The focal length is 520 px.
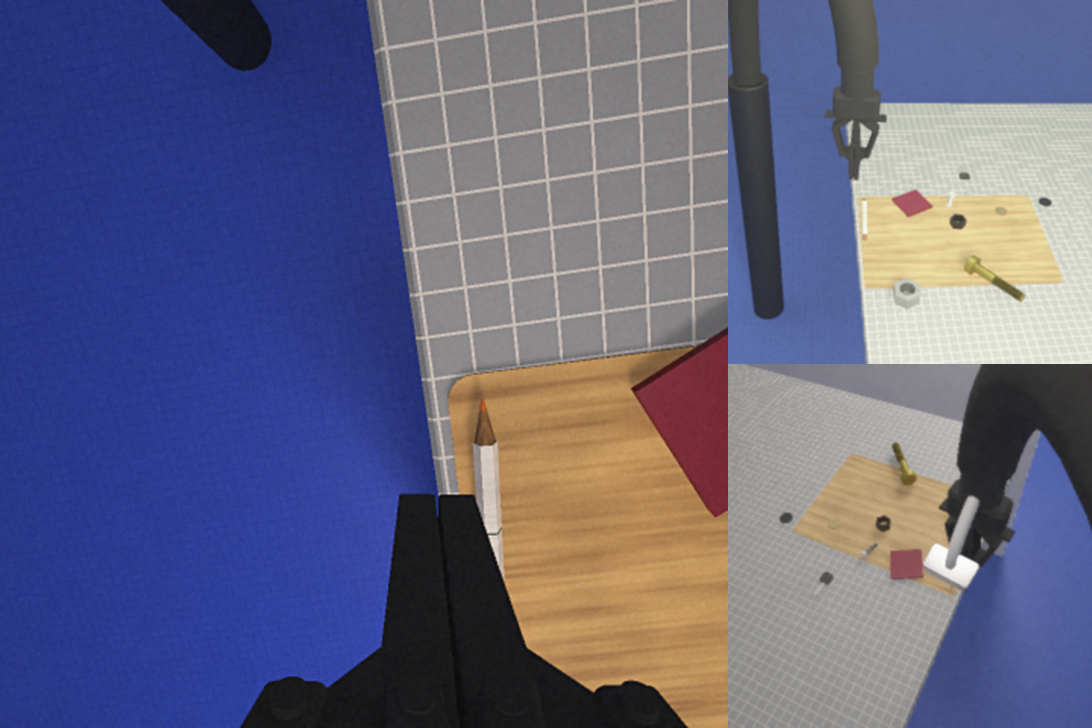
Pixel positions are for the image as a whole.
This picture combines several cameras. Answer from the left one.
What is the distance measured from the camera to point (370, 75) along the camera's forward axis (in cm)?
83.7

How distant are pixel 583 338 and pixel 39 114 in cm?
103.1

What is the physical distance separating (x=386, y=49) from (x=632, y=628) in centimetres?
21.3

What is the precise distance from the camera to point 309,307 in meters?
0.935

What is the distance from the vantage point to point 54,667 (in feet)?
3.843

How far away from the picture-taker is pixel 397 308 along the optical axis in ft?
3.026

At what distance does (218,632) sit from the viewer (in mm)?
1117

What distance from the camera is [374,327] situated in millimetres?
935

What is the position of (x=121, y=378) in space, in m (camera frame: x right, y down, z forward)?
(-0.445, 0.027, 0.997)

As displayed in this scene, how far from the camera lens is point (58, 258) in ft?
3.126

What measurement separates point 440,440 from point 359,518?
89.7 cm

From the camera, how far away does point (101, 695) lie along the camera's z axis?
3.871ft

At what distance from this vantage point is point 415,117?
0.152 meters

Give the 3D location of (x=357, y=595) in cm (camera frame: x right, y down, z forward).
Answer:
(-1.1, 47.5, 107.0)

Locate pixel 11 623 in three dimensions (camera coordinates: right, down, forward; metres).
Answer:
(-0.738, 0.548, 1.151)
